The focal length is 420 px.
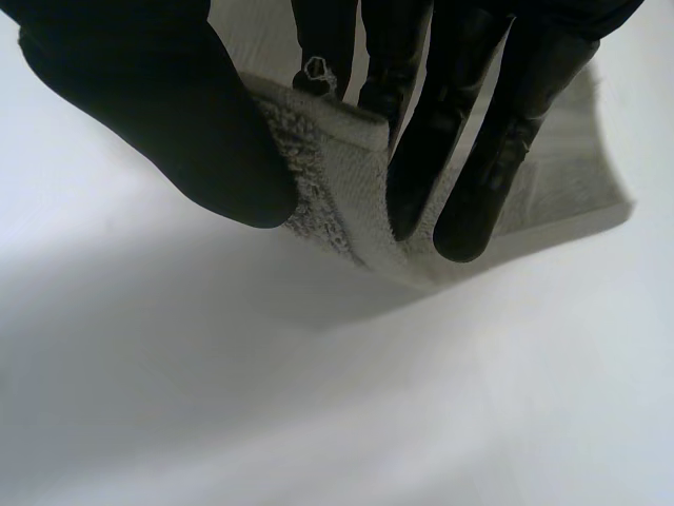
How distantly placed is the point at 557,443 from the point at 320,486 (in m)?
0.163

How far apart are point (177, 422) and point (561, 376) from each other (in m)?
0.254

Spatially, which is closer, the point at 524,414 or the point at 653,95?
the point at 524,414

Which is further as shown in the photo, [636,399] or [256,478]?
[636,399]

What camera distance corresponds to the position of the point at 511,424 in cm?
26.4

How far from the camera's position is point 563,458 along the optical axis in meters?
0.273

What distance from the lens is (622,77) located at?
45.4 centimetres

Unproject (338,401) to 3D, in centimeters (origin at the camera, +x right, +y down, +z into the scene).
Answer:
(0.3, 8.7, 23.9)

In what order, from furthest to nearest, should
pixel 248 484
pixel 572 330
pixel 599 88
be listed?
1. pixel 599 88
2. pixel 572 330
3. pixel 248 484

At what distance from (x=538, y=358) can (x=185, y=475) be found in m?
0.235

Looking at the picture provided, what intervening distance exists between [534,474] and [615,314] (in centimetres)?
15.2

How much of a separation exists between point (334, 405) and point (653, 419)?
26.0 centimetres

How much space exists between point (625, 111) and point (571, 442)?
357mm

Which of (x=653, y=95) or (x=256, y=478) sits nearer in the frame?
(x=256, y=478)

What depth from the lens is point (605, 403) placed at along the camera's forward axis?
29.9 cm

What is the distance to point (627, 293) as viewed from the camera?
345 millimetres

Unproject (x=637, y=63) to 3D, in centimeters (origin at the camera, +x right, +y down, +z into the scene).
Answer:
(35.6, -21.7, 48.0)

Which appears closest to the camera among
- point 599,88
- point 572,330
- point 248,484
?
point 248,484

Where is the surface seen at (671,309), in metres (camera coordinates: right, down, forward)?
(0.302, 0.053, 0.366)

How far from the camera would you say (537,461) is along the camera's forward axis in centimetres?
26.5

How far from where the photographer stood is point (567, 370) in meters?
0.294

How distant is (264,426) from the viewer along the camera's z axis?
0.745 feet

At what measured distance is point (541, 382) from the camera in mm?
282
